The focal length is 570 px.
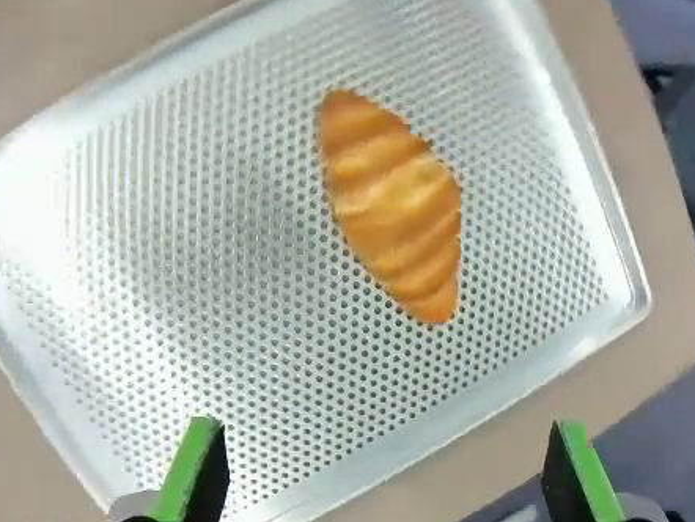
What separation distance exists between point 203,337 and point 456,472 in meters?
0.202

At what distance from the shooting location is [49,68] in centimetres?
29.5

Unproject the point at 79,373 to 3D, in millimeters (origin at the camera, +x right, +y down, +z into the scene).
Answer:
(-169, 69, 326)

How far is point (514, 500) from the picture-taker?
1486 millimetres

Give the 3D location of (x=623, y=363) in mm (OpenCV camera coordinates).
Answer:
(210, 79, 395)

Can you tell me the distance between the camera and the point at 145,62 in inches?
11.74

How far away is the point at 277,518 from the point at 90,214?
23.3 cm

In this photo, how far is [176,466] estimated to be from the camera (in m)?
0.114

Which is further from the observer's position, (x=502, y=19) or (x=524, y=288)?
(x=524, y=288)

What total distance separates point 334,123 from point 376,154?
0.098 feet

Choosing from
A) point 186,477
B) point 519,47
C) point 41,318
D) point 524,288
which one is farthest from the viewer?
point 524,288

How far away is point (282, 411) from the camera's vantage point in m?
0.352

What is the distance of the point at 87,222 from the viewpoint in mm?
313

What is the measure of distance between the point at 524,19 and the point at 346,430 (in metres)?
0.292

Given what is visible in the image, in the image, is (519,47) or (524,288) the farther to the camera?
(524,288)

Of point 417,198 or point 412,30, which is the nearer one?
point 417,198

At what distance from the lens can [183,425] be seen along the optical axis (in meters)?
0.343

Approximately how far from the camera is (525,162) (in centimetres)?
35.3

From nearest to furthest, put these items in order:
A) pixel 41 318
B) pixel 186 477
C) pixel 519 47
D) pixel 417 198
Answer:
pixel 186 477, pixel 417 198, pixel 41 318, pixel 519 47

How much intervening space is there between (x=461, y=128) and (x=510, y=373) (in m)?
0.169

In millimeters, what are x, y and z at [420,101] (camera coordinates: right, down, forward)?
(44, -97, 335)

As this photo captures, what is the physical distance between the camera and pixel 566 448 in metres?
0.113

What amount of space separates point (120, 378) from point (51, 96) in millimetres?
176
